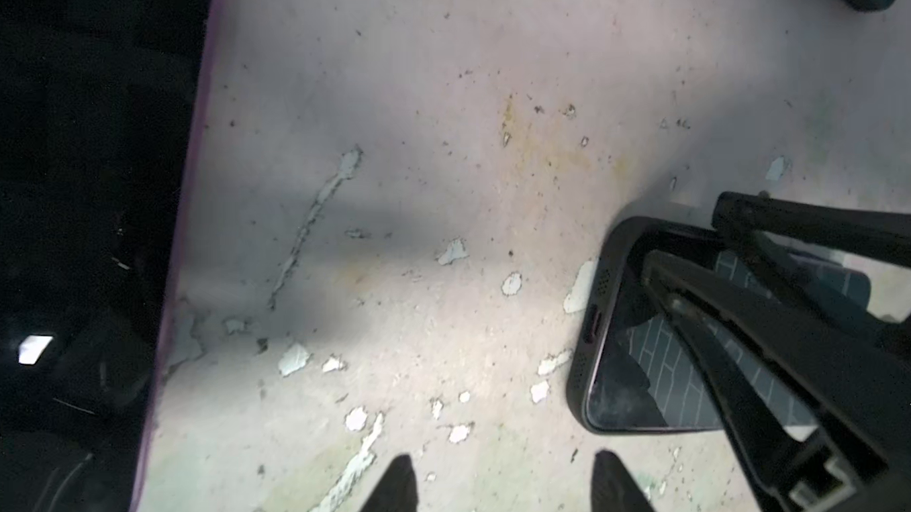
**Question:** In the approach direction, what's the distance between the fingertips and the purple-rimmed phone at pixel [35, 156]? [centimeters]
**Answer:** 1.7cm

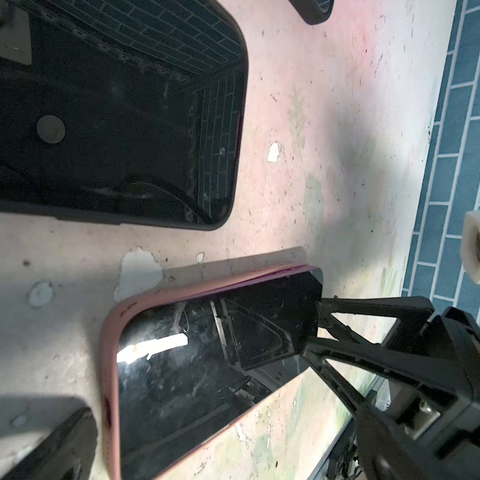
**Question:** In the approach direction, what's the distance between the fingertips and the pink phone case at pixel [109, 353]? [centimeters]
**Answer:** 1.0cm

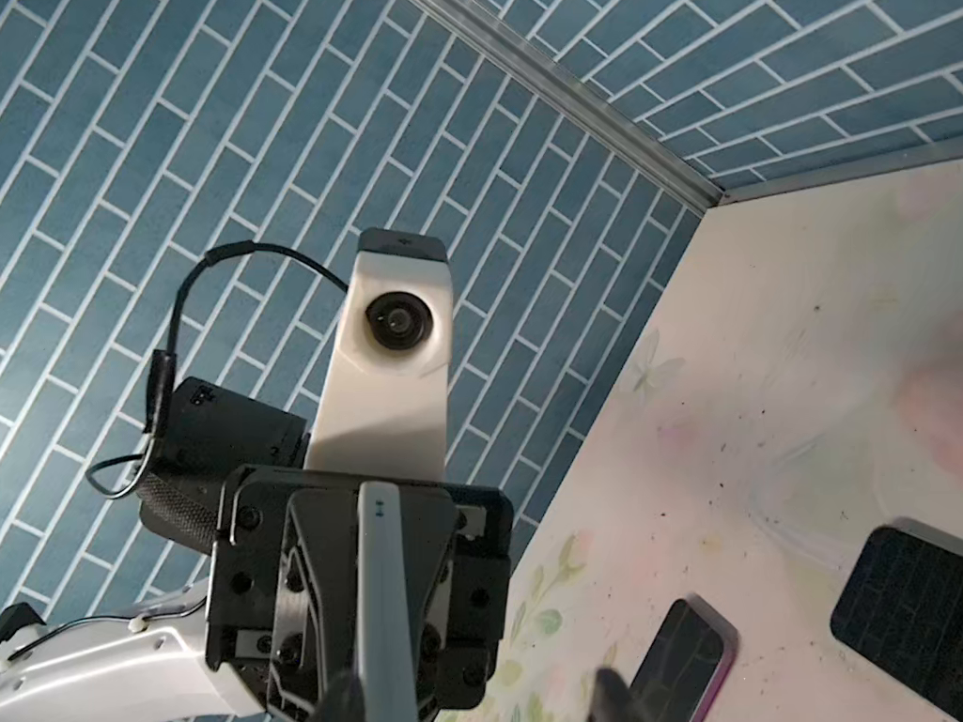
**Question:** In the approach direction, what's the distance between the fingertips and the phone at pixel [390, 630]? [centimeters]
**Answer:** 2.2cm

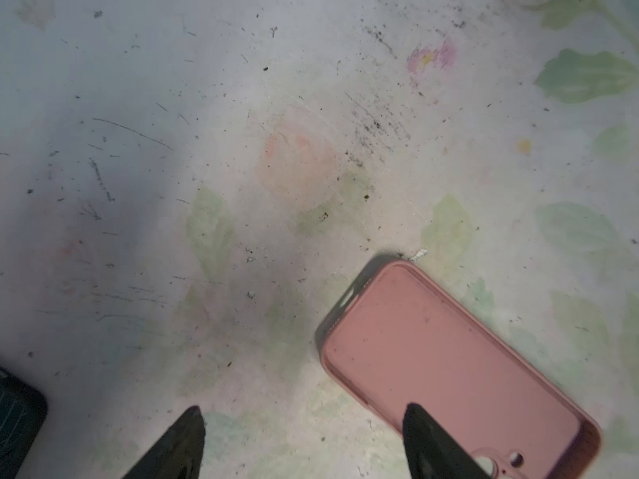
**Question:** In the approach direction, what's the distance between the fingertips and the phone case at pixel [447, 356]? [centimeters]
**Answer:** 5.3cm

